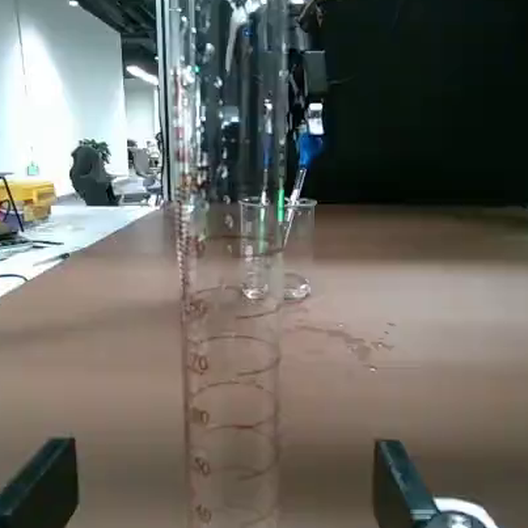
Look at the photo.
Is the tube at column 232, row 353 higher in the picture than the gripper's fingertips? yes
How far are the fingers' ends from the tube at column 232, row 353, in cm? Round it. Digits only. 3
